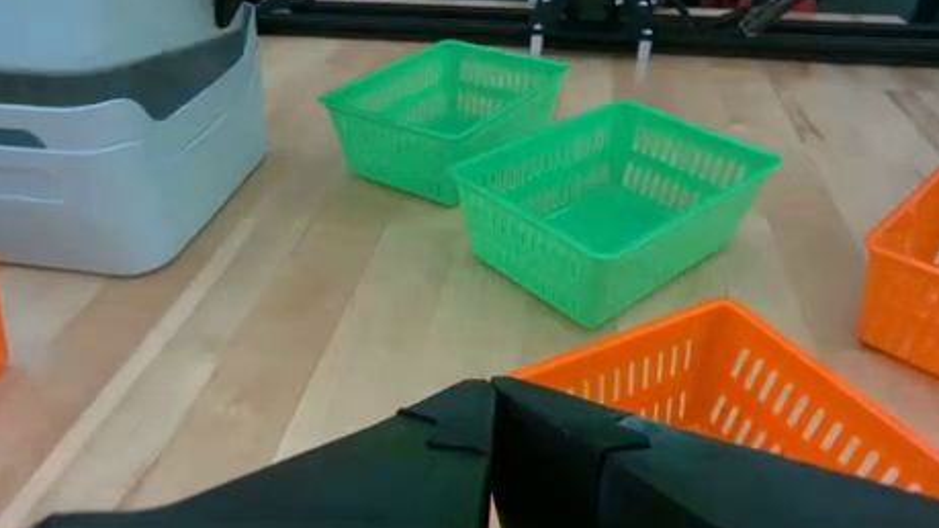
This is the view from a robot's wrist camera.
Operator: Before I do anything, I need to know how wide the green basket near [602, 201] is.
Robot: I'd estimate 6.9 inches.
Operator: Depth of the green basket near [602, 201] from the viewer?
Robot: Close to 18.0 inches.
